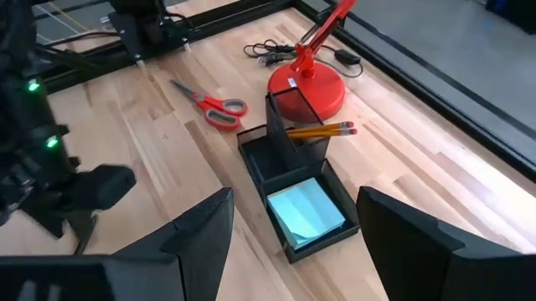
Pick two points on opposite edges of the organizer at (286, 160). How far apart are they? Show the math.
True size ≈ 21.8 cm
Edge pixels: (265, 103), (329, 245)
Size in the image = √((329 - 265)² + (245 - 103)²) = 156 px
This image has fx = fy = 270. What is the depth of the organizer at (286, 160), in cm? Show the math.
Distance from the camera = focal length × true size / size in the image = 270 × 21.8 / 156 = 37.7 cm
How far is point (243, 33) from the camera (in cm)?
65.6
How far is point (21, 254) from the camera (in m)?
0.361
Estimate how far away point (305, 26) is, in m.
0.675
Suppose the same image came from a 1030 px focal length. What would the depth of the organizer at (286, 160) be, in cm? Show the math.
Distance from the camera = focal length × true size / size in the image = 1030 × 21.8 / 156 = 143.9 cm
